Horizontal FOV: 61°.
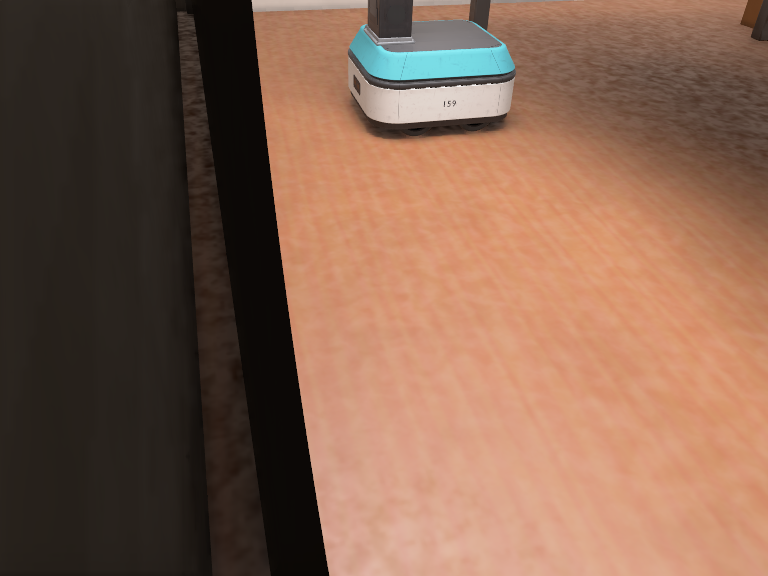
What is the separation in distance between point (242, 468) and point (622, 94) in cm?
218.9

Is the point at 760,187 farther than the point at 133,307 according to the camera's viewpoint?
Yes

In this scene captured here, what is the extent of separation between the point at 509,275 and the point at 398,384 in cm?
46.1

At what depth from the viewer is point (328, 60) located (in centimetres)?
282.9

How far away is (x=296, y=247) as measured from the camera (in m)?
1.630

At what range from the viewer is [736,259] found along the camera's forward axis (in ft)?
5.393

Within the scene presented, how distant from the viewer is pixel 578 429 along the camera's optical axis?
117.5 centimetres

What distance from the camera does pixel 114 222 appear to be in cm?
49.7

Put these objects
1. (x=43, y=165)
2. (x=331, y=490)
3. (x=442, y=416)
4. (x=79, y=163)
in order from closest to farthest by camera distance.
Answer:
(x=43, y=165) < (x=79, y=163) < (x=331, y=490) < (x=442, y=416)

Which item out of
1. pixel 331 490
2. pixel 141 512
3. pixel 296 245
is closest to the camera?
pixel 141 512

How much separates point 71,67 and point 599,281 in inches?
52.90

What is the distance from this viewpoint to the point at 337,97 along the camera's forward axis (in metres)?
2.474

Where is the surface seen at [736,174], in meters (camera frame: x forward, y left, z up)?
(2.037, -1.097, 0.353)

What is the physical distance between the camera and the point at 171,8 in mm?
2566

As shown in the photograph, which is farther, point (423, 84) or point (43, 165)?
point (423, 84)

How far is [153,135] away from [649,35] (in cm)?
307.2

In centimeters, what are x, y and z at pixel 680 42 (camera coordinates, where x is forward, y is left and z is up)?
(321.4, -145.6, 120.5)

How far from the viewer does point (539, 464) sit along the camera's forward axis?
110.9 cm

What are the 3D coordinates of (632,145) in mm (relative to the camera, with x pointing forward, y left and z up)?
(2193, -832, 477)

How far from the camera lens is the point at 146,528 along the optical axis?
0.456 m

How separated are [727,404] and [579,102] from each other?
157.7 centimetres

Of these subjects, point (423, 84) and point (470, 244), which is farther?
point (423, 84)

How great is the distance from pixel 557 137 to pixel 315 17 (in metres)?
1.744
